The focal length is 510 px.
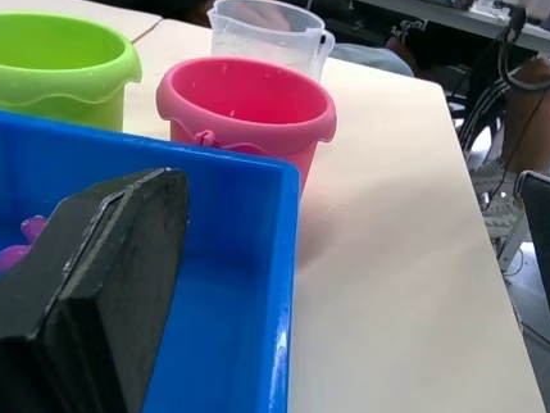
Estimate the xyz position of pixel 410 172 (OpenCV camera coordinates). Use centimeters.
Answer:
(12.8, -3.2, 46.6)

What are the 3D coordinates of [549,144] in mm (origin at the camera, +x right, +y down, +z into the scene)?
(713, -162, 1240)

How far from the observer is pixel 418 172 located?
1.539ft

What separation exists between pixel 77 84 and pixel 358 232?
0.21 m

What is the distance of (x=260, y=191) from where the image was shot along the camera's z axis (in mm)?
294

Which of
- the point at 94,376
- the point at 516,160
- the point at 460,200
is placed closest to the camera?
the point at 94,376

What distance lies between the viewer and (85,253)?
0.214 feet

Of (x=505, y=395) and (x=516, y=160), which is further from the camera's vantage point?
(x=516, y=160)

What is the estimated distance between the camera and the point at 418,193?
44.0 cm

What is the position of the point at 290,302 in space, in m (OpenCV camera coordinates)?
(0.007, 0.040, 0.210)

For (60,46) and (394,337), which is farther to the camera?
(60,46)

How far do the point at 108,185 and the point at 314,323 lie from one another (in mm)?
228

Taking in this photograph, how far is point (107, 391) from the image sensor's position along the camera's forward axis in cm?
6.7

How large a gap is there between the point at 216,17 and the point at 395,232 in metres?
0.24

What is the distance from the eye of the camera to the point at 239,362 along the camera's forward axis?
9.83 inches

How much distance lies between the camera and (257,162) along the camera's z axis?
285mm

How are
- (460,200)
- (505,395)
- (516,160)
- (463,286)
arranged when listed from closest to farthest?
1. (505,395)
2. (463,286)
3. (460,200)
4. (516,160)

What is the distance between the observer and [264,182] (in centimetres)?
29.0

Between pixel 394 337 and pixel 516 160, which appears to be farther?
pixel 516 160

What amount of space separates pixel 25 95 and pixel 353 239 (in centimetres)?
22.9

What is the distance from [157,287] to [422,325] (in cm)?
25.9

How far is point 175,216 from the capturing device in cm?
9.4
